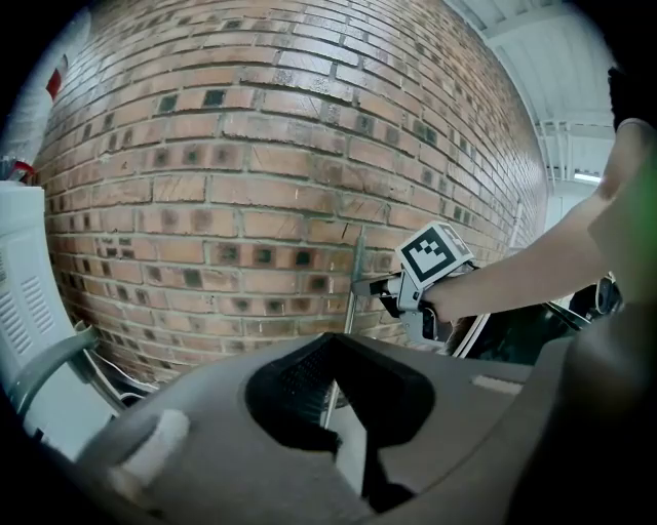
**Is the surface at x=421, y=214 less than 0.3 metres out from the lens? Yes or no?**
No

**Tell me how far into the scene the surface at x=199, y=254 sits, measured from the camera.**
0.250 metres

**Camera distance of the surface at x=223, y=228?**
0.251 metres

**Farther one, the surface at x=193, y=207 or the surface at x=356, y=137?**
The surface at x=356, y=137

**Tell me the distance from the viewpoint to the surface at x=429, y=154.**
0.323 metres

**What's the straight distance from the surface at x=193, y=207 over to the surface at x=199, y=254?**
0.090 metres

